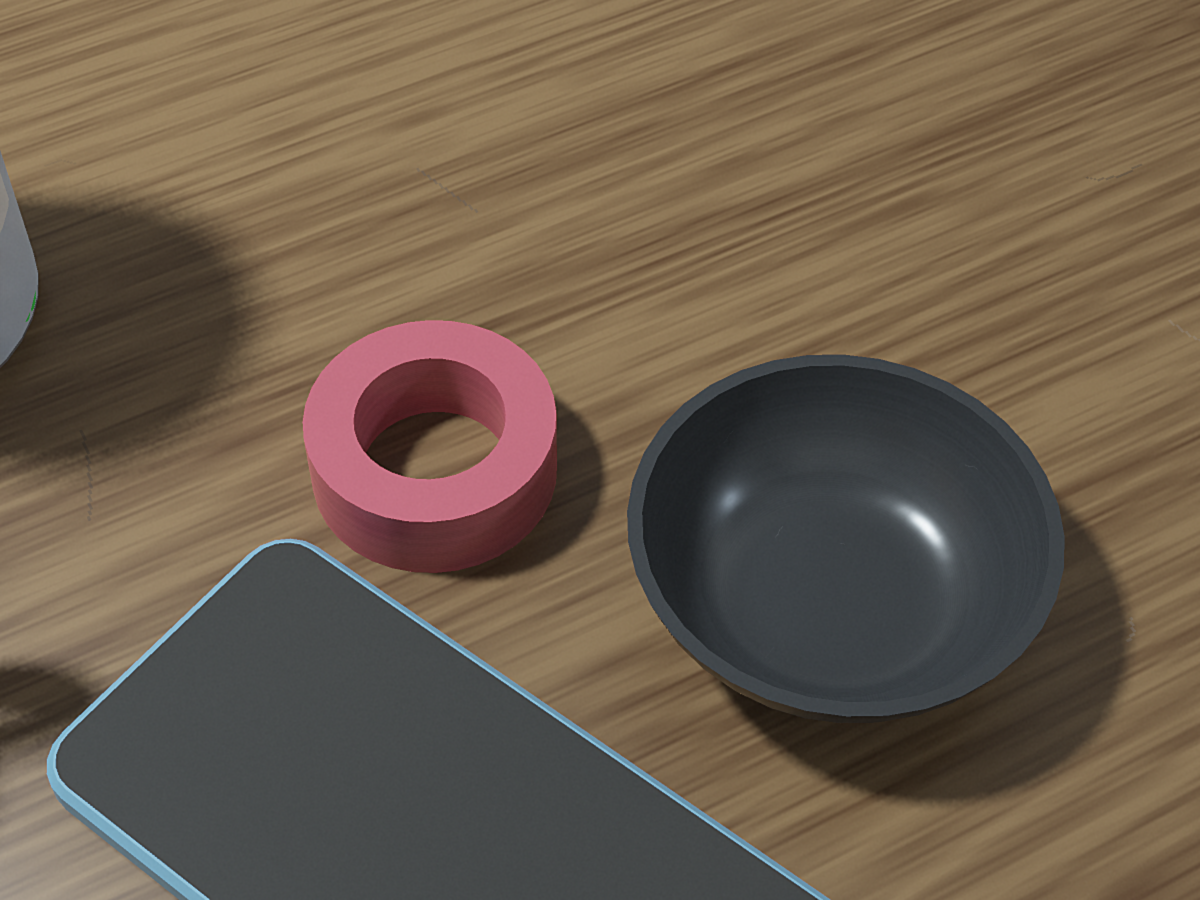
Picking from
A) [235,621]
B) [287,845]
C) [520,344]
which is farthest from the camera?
[520,344]

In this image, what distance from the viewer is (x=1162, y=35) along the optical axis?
20.85 inches

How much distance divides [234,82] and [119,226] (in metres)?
0.054

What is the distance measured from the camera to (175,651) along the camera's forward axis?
40.9cm

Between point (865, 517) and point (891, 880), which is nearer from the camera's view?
point (891, 880)

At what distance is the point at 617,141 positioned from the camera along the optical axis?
0.505 m

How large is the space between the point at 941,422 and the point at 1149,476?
5.3 cm

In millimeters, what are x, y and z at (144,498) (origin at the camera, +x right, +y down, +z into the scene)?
(-98, 10, 441)

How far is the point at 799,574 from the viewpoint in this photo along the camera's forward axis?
42.6cm

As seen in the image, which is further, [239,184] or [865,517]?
[239,184]

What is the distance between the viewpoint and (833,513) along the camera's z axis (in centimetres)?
43.5

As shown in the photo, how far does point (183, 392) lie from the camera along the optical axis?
458 mm

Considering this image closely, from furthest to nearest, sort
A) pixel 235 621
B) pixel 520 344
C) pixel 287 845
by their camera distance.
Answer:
pixel 520 344 > pixel 235 621 > pixel 287 845

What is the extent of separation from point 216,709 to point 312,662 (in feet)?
0.068

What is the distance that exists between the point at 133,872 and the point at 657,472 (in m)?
0.128

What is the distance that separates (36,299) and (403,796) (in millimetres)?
156

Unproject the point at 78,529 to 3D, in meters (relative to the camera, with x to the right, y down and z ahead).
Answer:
(-0.111, 0.017, 0.436)

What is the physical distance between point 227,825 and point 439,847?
0.040m

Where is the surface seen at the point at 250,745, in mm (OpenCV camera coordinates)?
(-68, 57, 396)

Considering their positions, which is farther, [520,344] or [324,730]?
[520,344]

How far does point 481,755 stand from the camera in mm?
396

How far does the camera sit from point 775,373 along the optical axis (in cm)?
42.8

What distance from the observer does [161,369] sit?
0.462 meters
